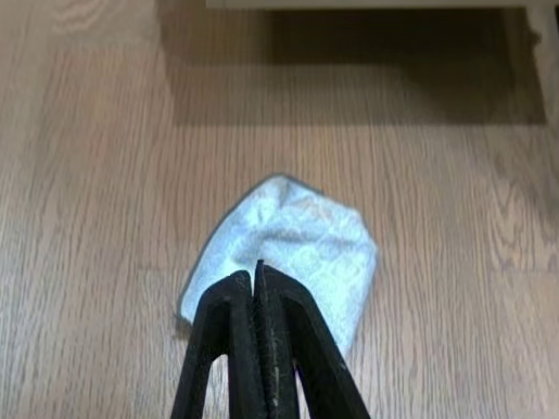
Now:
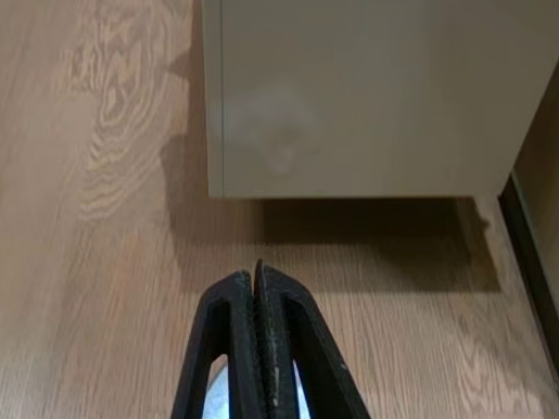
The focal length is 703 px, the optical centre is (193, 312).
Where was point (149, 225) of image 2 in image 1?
[135, 39]
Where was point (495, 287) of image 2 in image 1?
[540, 118]
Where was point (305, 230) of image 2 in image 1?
[320, 45]
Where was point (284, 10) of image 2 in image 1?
out of view
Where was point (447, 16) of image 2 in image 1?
out of view
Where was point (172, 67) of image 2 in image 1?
out of view
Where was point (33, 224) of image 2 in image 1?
out of view
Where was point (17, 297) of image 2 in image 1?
out of view
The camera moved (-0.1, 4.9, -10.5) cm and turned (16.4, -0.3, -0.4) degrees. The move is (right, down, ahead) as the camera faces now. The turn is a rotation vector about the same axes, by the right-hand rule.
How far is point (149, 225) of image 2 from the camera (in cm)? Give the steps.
Same point in image 1: (135, 39)
Lens distortion: small
Corrected for the turn = (135, 39) rotated by (-16.4, 0.3, 0.4) degrees = (143, 252)
Parallax in y = 252 - 225 = 27 px
Pixels from centre = 252 - 312 = -60 px
Depth = (focal length × move down - pixels from centre × move ahead) / parallax = (703 × 4.9 - (-60) × (-10.5)) / 27 = (3444.7 - 630) / 27 = 2814.7 / 27 = 104.2 cm
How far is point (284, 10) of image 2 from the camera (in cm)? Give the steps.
Same point in image 1: out of view, so can't triangulate
Depth by eye ≈ 70.7 cm
